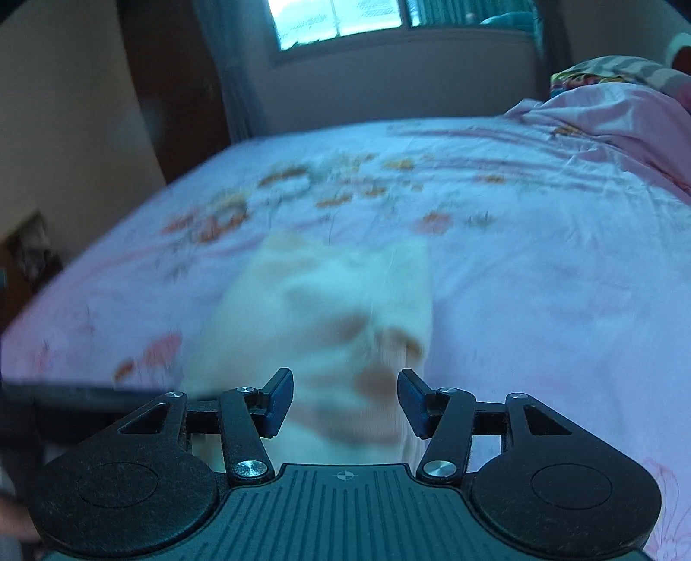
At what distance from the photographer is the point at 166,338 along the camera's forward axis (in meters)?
0.317

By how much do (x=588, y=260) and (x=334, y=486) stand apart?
0.358 metres

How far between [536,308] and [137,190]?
2.915 meters

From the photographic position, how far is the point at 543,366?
0.198 m

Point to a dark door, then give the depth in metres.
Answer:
(172, 86), 1.806 metres

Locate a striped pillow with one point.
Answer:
(605,73)

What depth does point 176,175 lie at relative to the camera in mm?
2341

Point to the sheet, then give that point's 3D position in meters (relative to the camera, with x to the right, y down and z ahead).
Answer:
(539,281), at (0.186, -0.016, 0.268)

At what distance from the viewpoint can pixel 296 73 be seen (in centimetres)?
162.5

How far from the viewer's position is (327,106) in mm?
1707

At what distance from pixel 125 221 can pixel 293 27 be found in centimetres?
177.7

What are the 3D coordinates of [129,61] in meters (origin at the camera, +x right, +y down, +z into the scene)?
(-1.790, -1.981, 1.676)

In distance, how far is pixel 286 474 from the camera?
57mm

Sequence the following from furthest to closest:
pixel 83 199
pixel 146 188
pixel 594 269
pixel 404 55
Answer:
1. pixel 146 188
2. pixel 83 199
3. pixel 404 55
4. pixel 594 269

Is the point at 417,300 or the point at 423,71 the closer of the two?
the point at 417,300

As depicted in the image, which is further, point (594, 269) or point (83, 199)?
point (83, 199)

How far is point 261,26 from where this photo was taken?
1469 millimetres

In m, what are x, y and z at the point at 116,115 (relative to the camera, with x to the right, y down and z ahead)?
(-1.860, -1.493, 1.830)

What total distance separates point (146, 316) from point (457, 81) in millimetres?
1855

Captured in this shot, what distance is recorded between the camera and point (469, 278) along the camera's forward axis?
29.5cm
